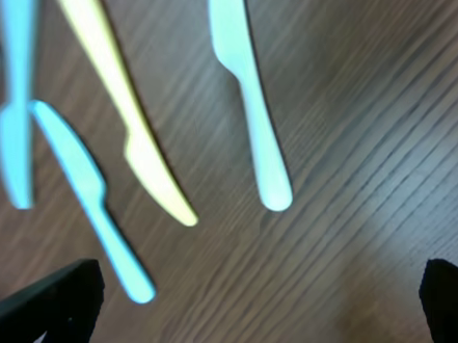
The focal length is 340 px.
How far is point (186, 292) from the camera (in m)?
0.276
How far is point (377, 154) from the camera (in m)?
0.220
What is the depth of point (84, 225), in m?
0.259
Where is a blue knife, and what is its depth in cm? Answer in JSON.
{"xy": [76, 160], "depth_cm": 23.4}
